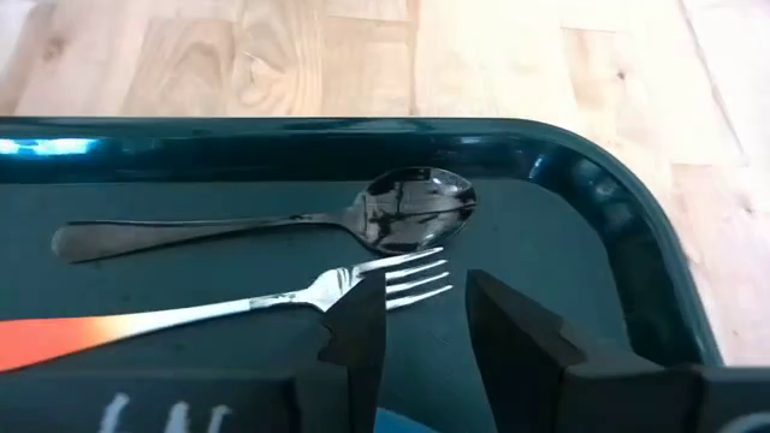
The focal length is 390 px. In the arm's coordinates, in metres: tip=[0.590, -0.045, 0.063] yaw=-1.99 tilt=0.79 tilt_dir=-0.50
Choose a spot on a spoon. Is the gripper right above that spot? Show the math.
Spoon: at (413, 208)
Where the gripper would land: (402, 318)
Error right in the picture: about 0.004 m
Error up in the picture: about 0.045 m
Picture right, in the arm's axes = (cos(yaw), sin(yaw)) = (cos(-1.99), sin(-1.99)) = (-0.407, -0.913)
Picture up, in the arm's axes = (-sin(yaw), cos(yaw)) = (0.913, -0.407)
Move = error right * picture right + error up * picture up = 0.004 * (-0.407, -0.913) + 0.045 * (0.913, -0.407) = (0.039, -0.022) m
Goal = tip + move = (0.590, -0.045) + (0.039, -0.022) = (0.629, -0.067) m
Length of the move = sqrt(0.039^2 + (-0.022)^2) = 0.045 m
Lined up (within 0.02 m)? 0.045 >= 0.02, so no
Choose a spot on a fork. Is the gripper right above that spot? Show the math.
Fork: at (39, 340)
Where the gripper would land: (402, 318)
Error right in the picture: about -0.134 m
Error up in the picture: about -0.012 m
Picture right, in the arm's axes = (cos(yaw), sin(yaw)) = (cos(-1.99), sin(-1.99)) = (-0.407, -0.913)
Picture up, in the arm's axes = (-sin(yaw), cos(yaw)) = (0.913, -0.407)
Move = error right * picture right + error up * picture up = -0.134 * (-0.407, -0.913) + (-0.012) * (0.913, -0.407) = (0.044, 0.127) m
Goal = tip + move = (0.590, -0.045) + (0.044, 0.127) = (0.634, 0.082) m
Length of the move = sqrt(0.044^2 + 0.127^2) = 0.134 m
Lined up (within 0.02 m)? 0.134 >= 0.02, so no
